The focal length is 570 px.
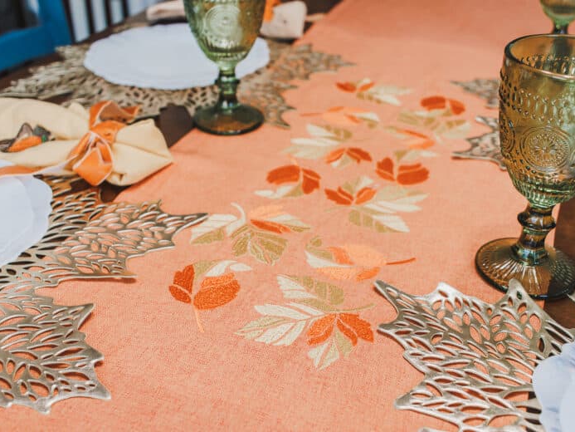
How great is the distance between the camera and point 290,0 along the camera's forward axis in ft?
4.83

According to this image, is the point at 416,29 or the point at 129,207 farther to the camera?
the point at 416,29

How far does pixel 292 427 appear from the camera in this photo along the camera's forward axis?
1.31ft

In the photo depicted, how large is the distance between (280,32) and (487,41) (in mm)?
461

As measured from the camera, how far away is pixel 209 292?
0.53m

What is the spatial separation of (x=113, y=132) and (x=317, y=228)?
283mm

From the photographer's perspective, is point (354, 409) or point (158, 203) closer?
point (354, 409)

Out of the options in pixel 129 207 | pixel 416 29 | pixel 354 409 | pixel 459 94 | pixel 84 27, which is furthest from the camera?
pixel 84 27

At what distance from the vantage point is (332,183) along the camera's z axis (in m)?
0.71

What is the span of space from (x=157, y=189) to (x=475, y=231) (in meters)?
0.38

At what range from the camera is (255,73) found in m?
1.04

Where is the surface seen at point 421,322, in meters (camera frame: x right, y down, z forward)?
(0.11, 0.09, 0.48)

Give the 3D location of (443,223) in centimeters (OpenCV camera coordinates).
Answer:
(17, 1, 64)

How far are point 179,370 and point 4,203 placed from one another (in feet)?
1.00

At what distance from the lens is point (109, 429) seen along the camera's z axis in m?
0.40

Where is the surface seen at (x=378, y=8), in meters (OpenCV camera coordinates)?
(0.23, -0.53, 1.45)

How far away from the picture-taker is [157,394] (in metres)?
0.42

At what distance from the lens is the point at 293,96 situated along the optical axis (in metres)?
0.96

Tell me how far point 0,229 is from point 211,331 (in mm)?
259

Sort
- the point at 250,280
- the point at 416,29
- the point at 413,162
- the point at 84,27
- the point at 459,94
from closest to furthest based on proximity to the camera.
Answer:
1. the point at 250,280
2. the point at 413,162
3. the point at 459,94
4. the point at 416,29
5. the point at 84,27

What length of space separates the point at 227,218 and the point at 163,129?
0.28m

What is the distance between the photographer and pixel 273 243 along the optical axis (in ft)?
1.96

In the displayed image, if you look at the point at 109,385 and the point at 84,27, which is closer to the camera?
the point at 109,385
